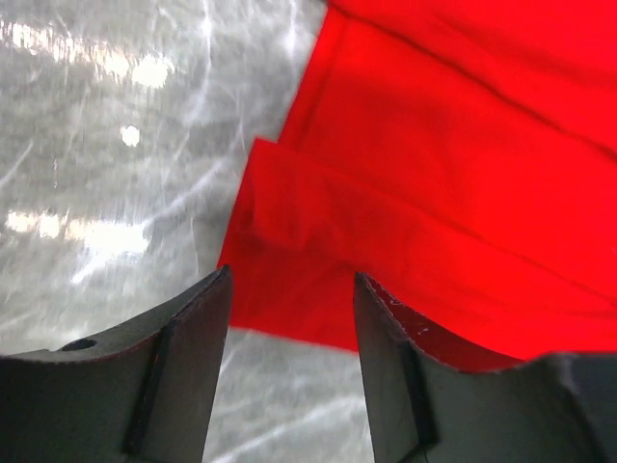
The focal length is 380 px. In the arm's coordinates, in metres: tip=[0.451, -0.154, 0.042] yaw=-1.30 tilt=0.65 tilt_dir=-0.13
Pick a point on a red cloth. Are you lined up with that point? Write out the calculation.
Red cloth: pixel (440, 164)
Spot straight below the gripper: (279, 258)
Offset right in the picture ≈ 0.077 m
Offset up in the picture ≈ 0.041 m
Picture right, in the arm's axes = (cos(yaw), sin(yaw)) = (cos(-1.30), sin(-1.30)) = (0.267, -0.964)
Picture up, in the arm's axes = (-sin(yaw), cos(yaw)) = (0.964, 0.267)
Move = offset right * picture right + offset up * picture up = 0.077 * (0.267, -0.964) + 0.041 * (0.964, 0.267) = (0.060, -0.063) m
New position = tip + move = (0.451, -0.154) + (0.060, -0.063) = (0.511, -0.217) m
Distance to move = sqrt(0.060^2 + (-0.063)^2) = 0.087 m
Lined up (within 0.02 m)? 0.087 >= 0.02, so no
